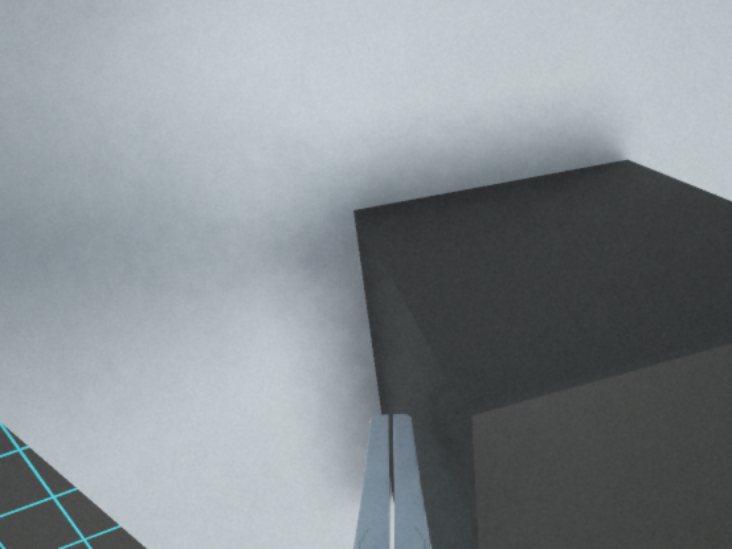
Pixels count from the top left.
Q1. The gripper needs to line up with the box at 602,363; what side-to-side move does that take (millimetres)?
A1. right: 33mm

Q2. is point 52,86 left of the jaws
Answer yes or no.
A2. yes

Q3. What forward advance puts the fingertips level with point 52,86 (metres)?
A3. 0.043m

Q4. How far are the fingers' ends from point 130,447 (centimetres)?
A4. 9.9cm

